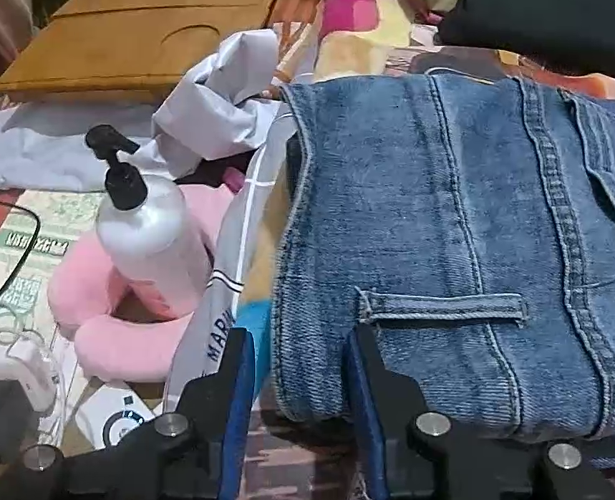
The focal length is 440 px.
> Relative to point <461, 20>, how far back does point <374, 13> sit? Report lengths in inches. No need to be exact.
2 inches.
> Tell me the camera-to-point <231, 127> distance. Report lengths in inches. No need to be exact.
14 inches.
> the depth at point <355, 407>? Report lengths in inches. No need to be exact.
4 inches.
